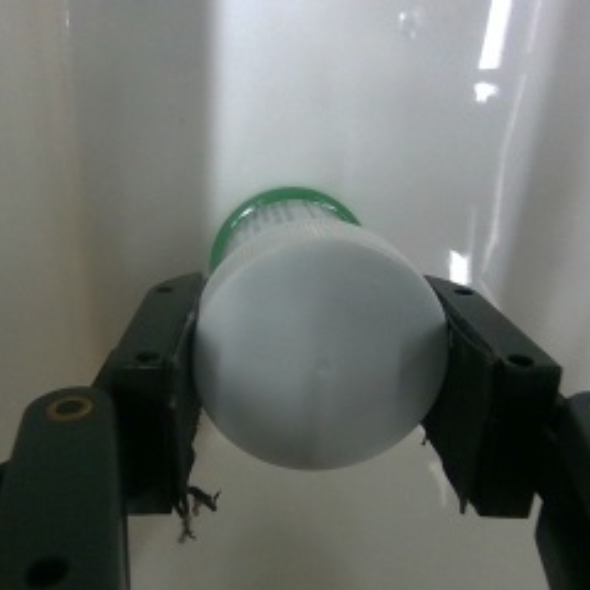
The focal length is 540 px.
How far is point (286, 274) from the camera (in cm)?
7.8
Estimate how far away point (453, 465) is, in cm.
8.2
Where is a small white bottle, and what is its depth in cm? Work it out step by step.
Location: (323, 338)
Opposite edges: (200, 306), (447, 362)
Size in the image = sqrt((447 - 200)^2 + (362 - 306)^2) = 253 px
Physical size: about 4.0 cm
Depth = focal length * physical size / size in the image = 540 * 4.0 / 253 = 8.5 cm
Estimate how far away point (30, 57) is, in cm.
12.0
